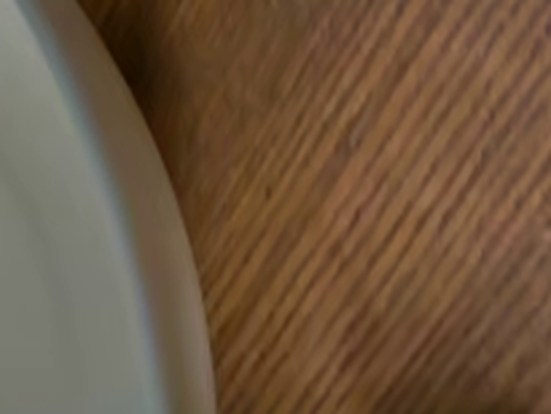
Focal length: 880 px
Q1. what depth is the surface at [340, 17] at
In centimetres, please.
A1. 12.5 centimetres

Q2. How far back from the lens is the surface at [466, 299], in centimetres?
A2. 12.4 centimetres

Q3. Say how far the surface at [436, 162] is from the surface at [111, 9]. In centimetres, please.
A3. 5.6 centimetres

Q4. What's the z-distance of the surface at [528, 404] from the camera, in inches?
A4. 4.8 inches

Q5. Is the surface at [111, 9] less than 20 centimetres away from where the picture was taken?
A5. yes

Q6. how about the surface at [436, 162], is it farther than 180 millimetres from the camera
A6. no

